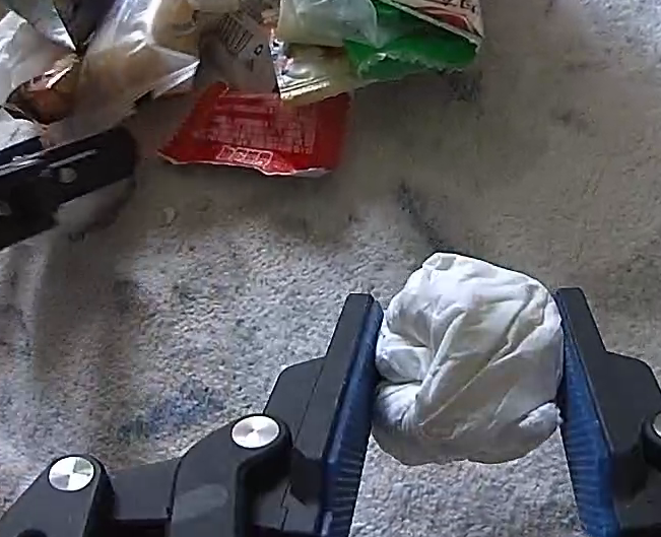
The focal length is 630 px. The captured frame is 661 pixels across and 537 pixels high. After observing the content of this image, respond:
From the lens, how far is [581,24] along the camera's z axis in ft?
0.574

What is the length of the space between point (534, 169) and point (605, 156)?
0.064ft

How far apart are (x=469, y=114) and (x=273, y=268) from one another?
0.072 metres

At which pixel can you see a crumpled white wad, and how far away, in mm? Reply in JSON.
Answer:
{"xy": [466, 377], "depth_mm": 98}

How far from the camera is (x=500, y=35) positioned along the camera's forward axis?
186mm

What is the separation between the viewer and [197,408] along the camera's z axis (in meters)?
0.168

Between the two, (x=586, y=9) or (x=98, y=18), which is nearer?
(x=586, y=9)

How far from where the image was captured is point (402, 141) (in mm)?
181

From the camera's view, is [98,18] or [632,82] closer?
[632,82]

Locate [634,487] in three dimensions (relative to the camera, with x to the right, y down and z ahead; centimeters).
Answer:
(3.7, 3.0, 7.0)

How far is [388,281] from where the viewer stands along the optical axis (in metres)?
0.162

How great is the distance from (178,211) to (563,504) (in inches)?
5.70

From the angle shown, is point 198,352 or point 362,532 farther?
point 198,352

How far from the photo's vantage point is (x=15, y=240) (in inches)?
7.72

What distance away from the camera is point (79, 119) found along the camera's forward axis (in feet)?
0.650

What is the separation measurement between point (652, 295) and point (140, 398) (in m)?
0.141

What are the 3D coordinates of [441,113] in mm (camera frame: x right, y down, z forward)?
(33, -46, 180)

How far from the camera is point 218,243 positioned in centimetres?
19.1
